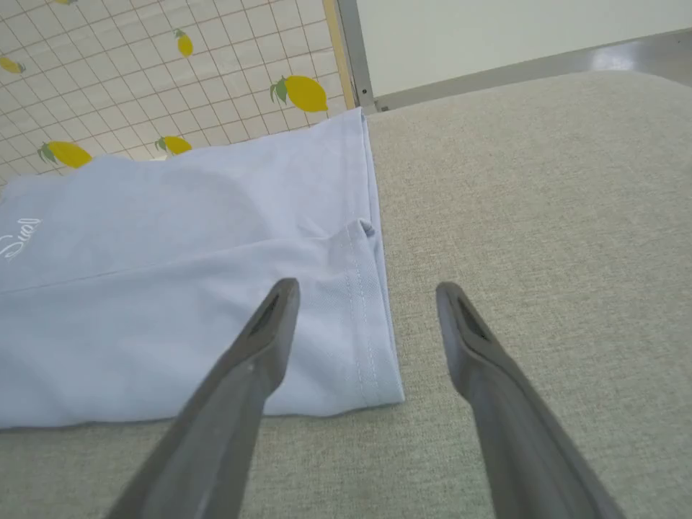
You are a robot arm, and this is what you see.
the point at (503, 172) depth (from camera): 242 mm.
more remote of the point at (32, 101) and the point at (491, 267): The point at (32, 101).
the lemon-patterned tiled wall at (75, 78) observed depth: 738 mm.
